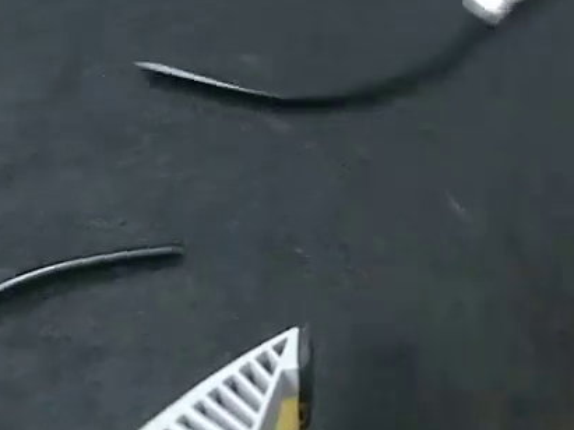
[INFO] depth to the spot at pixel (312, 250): 190 mm.
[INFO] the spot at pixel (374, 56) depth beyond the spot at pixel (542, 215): 38 mm.
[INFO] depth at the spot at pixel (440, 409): 163 mm.
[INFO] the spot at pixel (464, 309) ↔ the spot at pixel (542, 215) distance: 43 mm.
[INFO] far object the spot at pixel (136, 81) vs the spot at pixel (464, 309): The spot at pixel (136, 81).
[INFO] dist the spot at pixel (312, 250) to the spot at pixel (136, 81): 90 mm.
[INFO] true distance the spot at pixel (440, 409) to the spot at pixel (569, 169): 94 mm.
